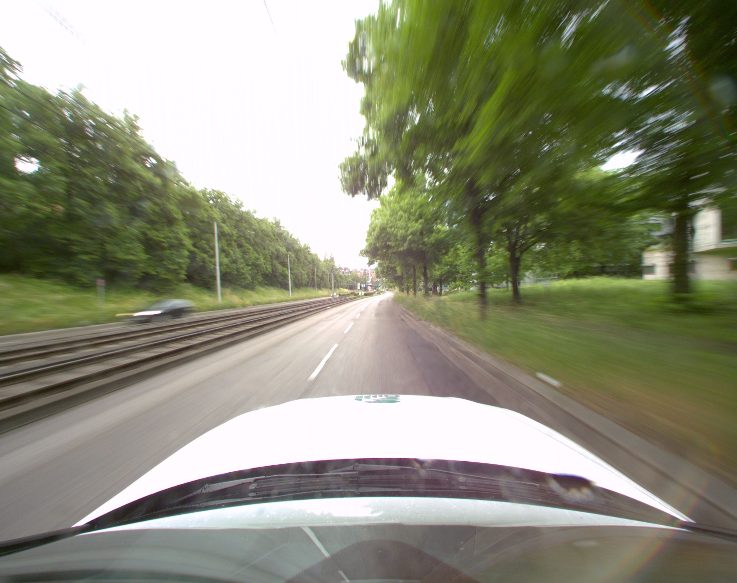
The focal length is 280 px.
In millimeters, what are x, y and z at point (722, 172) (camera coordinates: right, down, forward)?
(3100, -1023, 2449)

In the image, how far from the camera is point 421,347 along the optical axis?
7.81 metres

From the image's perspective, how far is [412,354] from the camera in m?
6.83

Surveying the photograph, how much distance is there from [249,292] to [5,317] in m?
32.5

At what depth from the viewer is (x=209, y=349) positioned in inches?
287

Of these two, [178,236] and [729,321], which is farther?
[178,236]

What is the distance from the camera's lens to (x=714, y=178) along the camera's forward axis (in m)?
2.41

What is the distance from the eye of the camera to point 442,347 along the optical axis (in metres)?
7.61

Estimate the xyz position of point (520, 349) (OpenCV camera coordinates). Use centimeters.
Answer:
(284, 113, 535)

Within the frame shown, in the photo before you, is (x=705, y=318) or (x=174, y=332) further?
(x=174, y=332)

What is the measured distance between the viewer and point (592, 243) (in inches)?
647

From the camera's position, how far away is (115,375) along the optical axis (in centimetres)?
550

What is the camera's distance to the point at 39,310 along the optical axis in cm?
1633

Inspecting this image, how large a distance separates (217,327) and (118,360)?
6.79 meters

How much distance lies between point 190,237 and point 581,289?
43.5 m

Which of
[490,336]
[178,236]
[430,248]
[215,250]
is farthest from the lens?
[215,250]

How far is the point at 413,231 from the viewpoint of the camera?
16.4 meters

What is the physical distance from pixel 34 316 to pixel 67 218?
28.7 feet

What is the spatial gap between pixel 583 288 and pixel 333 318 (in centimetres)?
1849

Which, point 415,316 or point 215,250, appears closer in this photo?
point 415,316

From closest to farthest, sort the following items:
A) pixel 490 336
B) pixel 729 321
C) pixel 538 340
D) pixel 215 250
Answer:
pixel 538 340, pixel 490 336, pixel 729 321, pixel 215 250

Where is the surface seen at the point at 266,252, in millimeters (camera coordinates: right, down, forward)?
(-22020, -7512, 56587)

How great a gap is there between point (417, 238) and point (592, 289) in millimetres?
13460
